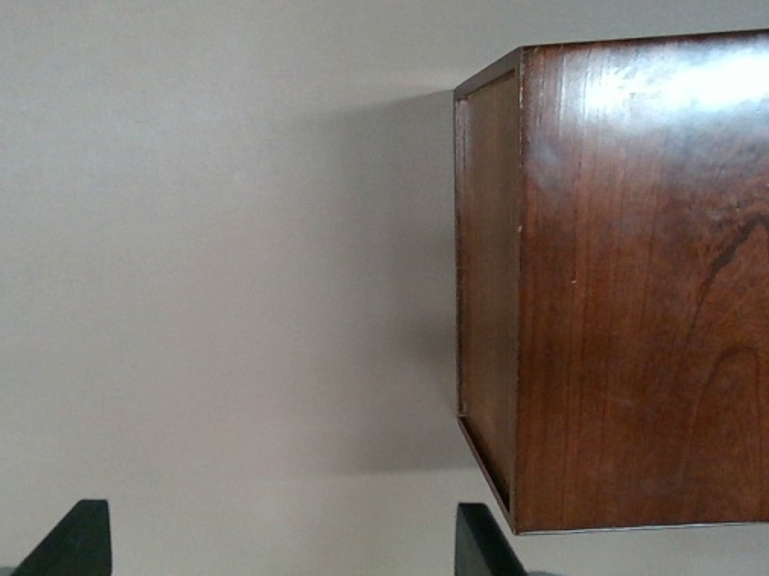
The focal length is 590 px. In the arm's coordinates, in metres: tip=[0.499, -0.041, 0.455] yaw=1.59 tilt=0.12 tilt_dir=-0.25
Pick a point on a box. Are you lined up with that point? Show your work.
Box: at (636, 275)
Spot straight below the gripper: (323, 284)
Gap right in the picture ≈ 0.217 m
Gap up in the picture ≈ 0.035 m
Picture right, in the arm's axes = (cos(yaw), sin(yaw)) = (cos(1.59), sin(1.59)) = (-0.019, 1.000)
Picture up, in the arm's axes = (-sin(yaw), cos(yaw)) = (-1.000, -0.019)
Move = gap right × picture right + gap up × picture up = 0.217 × (-0.019, 1.000) + 0.035 × (-1.000, -0.019) = (-0.039, 0.216) m
Target = tip + move = (0.499, -0.041) + (-0.039, 0.216) = (0.460, 0.175) m
Length of the move = √((-0.039)² + 0.216²) = 0.219 m
Lined up (within 0.02 m)? 0.219 ≥ 0.02, so no
